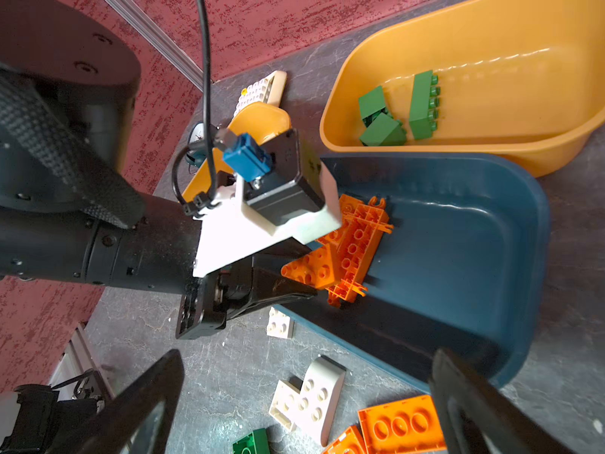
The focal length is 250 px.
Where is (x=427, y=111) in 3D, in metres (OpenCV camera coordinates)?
(0.132, -0.115, 0.267)

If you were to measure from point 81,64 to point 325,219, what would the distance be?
0.112 metres

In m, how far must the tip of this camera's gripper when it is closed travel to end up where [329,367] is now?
0.183

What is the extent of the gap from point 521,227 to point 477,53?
0.201m

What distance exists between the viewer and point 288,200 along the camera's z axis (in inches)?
4.48

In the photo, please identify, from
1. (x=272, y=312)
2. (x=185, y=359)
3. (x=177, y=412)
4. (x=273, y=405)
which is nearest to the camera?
(x=273, y=405)

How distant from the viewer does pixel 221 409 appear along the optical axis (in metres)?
0.323

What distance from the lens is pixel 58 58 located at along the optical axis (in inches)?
3.51

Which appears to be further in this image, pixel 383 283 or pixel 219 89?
pixel 219 89

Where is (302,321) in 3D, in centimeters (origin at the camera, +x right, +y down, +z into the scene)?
(0.0, 7.8, 22.6)

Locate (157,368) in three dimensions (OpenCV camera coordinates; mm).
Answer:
(-46, 42, 81)

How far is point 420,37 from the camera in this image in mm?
291

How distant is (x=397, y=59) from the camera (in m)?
0.323

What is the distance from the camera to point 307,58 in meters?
0.508

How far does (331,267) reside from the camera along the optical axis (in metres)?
0.208

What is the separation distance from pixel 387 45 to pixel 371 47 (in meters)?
0.019

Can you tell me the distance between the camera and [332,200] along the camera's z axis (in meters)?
0.127

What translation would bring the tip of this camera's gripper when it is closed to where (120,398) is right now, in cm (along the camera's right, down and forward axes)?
(-5.0, -0.6, -2.7)

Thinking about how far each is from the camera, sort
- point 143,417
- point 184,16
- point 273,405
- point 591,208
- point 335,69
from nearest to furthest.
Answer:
point 143,417 → point 591,208 → point 273,405 → point 335,69 → point 184,16

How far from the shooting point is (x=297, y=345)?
11.66 inches

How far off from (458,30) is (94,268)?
37.8 centimetres

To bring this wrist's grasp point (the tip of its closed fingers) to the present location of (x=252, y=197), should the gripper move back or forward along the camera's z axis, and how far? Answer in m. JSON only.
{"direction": "forward", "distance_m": 0.022}

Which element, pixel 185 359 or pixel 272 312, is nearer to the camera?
pixel 272 312

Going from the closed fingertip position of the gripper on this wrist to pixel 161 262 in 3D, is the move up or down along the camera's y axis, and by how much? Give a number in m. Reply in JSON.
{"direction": "up", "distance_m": 0.029}

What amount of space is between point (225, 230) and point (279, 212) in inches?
1.94
